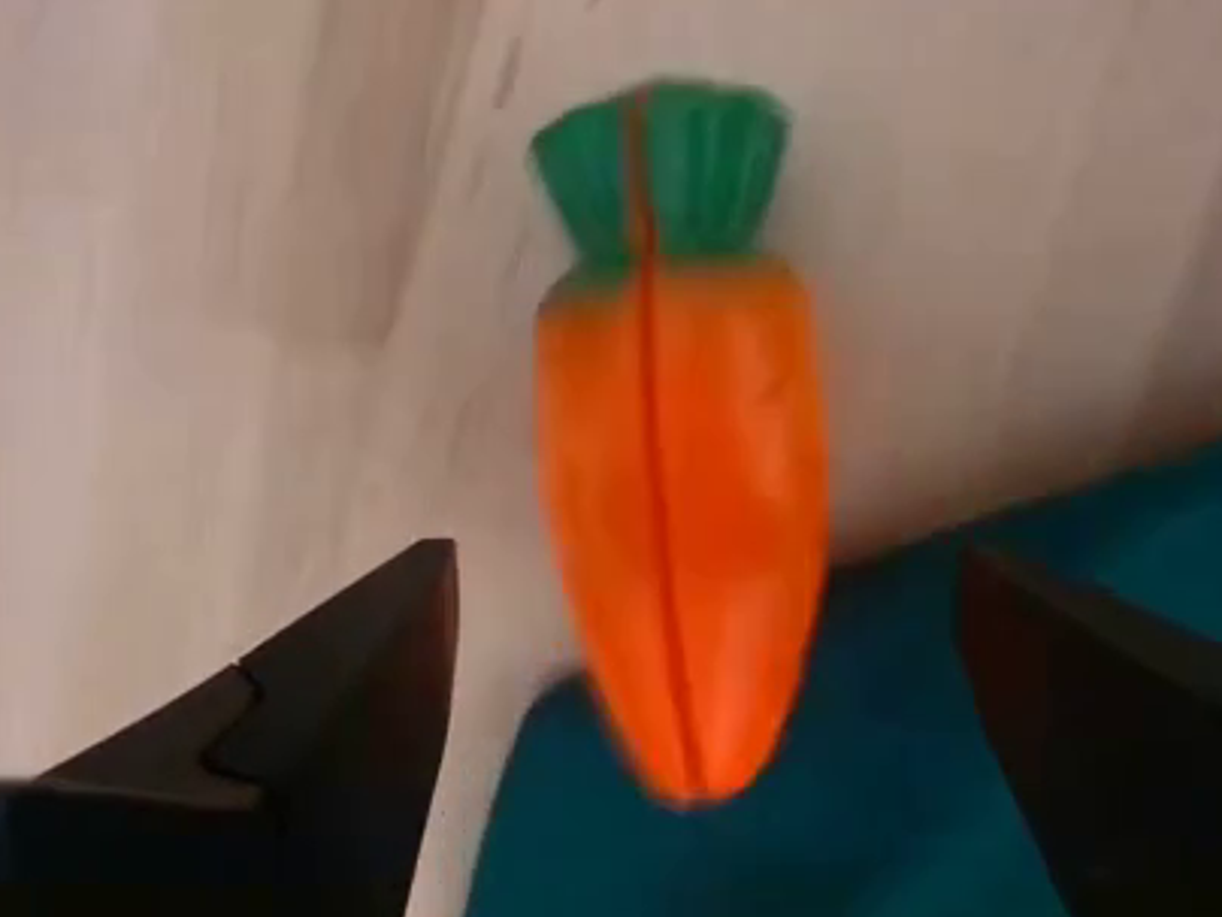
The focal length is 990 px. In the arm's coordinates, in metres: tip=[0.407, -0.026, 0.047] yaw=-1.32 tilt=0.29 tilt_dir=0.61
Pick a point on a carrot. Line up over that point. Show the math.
Carrot: at (682, 422)
Where the gripper would land: (700, 569)
Error right in the picture ≈ -0.002 m
Error up in the picture ≈ 0.018 m
Picture right, in the arm's axes = (cos(yaw), sin(yaw)) = (cos(-1.32), sin(-1.32)) = (0.248, -0.969)
Picture up, in the arm's axes = (-sin(yaw), cos(yaw)) = (0.969, 0.248)
Move = error right × picture right + error up × picture up = -0.002 × (0.248, -0.969) + 0.018 × (0.969, 0.248) = (0.017, 0.006) m
New position = tip + move = (0.407, -0.026) + (0.017, 0.006) = (0.424, -0.020) m
Length of the move = √(0.017² + 0.006²) = 0.018 m
Lined up to begin with (within 0.02 m)? 0.018 < 0.02, so yes
